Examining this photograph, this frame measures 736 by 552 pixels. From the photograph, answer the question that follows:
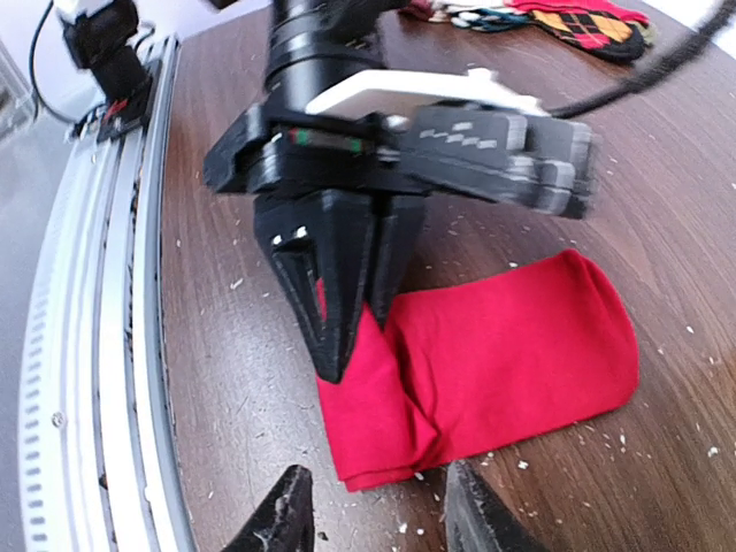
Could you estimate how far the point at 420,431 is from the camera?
141mm

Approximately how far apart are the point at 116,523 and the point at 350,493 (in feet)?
0.432

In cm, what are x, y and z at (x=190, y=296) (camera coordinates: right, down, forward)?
(-11.1, 1.4, 22.0)

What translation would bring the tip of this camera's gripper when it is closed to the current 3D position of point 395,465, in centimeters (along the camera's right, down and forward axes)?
(0.6, 1.5, 4.0)

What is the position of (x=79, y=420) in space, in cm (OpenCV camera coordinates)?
(-17.9, 9.0, 18.1)

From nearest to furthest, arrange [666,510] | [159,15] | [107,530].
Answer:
[666,510], [107,530], [159,15]

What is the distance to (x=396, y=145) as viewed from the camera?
150 millimetres

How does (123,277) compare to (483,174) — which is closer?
(483,174)

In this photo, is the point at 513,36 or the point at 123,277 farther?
the point at 513,36

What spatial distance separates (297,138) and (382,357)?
87mm

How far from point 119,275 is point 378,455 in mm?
221

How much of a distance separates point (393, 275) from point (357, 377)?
43 millimetres

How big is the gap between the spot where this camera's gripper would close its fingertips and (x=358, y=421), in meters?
0.050

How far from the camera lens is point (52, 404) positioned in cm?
18.7

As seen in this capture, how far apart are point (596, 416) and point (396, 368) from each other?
97 mm

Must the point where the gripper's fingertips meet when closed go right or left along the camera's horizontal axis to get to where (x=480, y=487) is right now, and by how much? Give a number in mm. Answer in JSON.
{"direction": "right", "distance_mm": 22}

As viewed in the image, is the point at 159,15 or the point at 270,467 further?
the point at 159,15

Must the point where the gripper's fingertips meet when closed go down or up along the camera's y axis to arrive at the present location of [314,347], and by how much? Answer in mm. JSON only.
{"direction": "up", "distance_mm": 23}

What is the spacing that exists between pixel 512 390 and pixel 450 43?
0.340 metres

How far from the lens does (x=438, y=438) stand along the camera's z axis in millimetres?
149

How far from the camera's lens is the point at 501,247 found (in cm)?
20.7

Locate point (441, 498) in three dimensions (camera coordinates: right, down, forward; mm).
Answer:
(29, 95, 145)

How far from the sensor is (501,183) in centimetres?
8.4

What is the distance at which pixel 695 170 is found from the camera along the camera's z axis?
218 mm

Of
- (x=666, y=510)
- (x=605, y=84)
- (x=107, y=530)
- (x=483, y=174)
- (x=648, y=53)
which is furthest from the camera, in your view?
(x=648, y=53)

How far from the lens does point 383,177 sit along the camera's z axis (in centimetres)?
14.5

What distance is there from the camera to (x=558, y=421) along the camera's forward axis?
149mm
